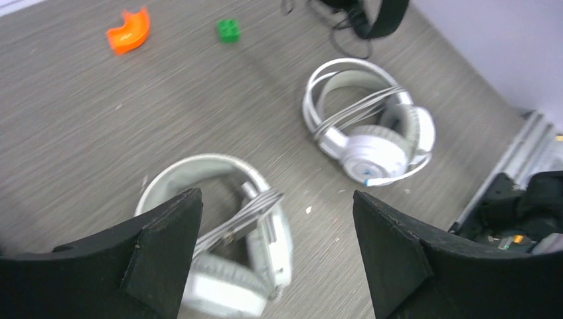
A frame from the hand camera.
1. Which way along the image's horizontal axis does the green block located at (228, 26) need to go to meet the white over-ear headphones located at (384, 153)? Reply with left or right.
right
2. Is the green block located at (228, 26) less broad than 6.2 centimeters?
Yes
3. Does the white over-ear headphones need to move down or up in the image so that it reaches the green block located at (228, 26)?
up
